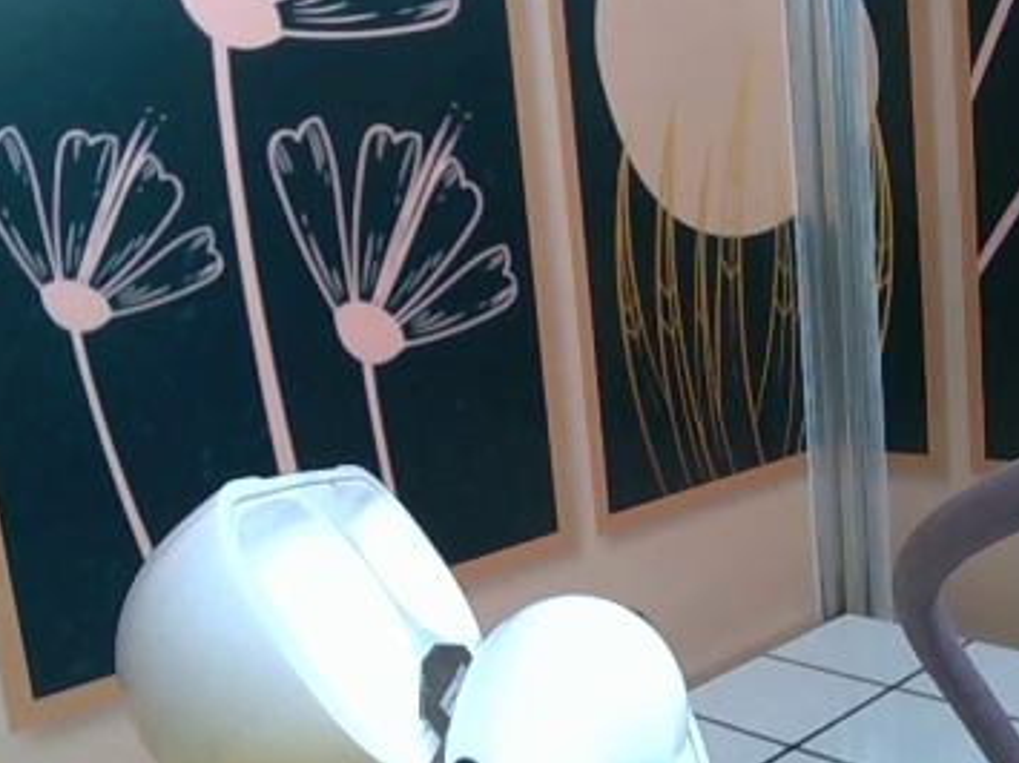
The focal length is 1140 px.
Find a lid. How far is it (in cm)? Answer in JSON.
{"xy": [282, 623], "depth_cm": 7.5}
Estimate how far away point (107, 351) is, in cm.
49.6
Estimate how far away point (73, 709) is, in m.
0.497
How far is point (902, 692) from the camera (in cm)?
67.5
